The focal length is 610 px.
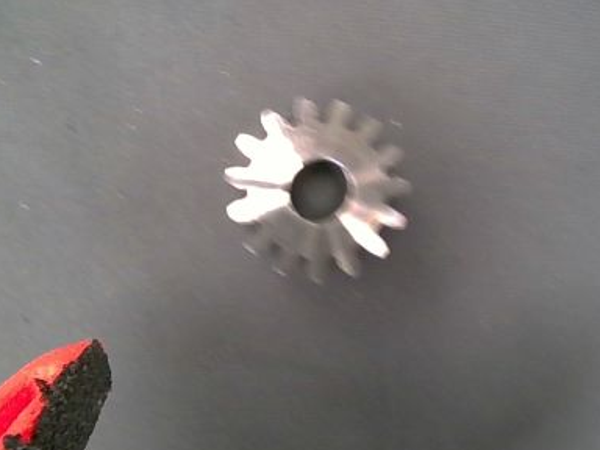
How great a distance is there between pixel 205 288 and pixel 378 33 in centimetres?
8.1

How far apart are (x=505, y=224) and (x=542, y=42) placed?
0.052m

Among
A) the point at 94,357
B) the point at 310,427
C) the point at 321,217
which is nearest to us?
the point at 94,357

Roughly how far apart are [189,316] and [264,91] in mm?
61

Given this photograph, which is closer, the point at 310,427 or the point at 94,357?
the point at 94,357

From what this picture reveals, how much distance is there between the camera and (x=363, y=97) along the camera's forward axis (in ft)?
0.526

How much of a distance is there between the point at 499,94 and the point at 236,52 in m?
0.072

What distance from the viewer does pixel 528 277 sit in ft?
0.556

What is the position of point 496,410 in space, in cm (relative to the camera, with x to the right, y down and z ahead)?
(5.7, 5.4, 17.2)

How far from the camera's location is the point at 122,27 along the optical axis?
15.3 cm

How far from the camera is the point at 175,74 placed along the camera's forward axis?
0.508 feet

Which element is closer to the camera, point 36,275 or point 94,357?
point 94,357

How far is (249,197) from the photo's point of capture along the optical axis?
14.1 centimetres

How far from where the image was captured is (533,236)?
0.169 meters

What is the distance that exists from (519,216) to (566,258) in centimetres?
2.0

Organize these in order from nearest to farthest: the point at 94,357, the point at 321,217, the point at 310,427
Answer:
the point at 94,357 → the point at 321,217 → the point at 310,427

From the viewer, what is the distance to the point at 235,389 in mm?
163

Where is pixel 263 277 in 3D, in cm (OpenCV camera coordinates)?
(-0.9, 1.4, 16.1)

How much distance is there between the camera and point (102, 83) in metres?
0.153

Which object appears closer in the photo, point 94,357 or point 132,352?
point 94,357

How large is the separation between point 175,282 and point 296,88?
0.192 feet

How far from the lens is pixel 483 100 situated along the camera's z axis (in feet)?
0.538

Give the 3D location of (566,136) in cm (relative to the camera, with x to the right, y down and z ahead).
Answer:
(7.6, -2.5, 16.7)
